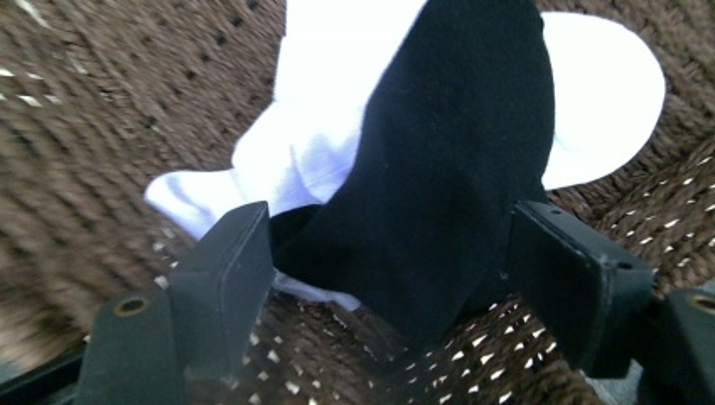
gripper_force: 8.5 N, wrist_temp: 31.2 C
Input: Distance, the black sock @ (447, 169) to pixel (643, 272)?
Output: 76 mm
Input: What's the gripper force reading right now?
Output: The gripper force is 8.5 N.
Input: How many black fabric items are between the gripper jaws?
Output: There is one black fabric item between the jaws.
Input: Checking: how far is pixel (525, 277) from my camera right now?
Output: 91 mm
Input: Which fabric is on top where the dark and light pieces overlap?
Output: The black fabric is on top of the white fabric.
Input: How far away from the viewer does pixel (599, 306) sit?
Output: 66 mm
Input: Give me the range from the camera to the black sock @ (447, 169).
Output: 134 mm
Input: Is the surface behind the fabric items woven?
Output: Yes, it's woven.
